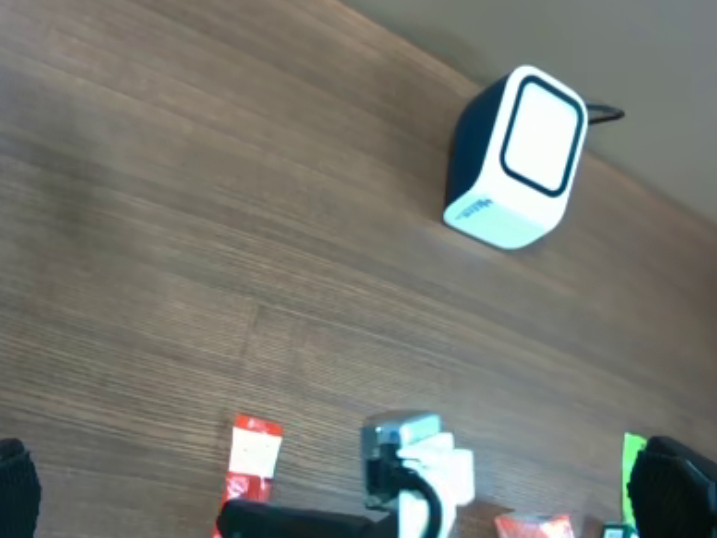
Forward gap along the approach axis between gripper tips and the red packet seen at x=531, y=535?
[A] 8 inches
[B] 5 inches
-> A
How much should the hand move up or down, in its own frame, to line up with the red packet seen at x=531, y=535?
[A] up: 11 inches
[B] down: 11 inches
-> B
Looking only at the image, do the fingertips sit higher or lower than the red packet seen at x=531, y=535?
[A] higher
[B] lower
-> A
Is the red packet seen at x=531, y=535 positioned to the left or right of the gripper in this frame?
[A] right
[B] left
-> A
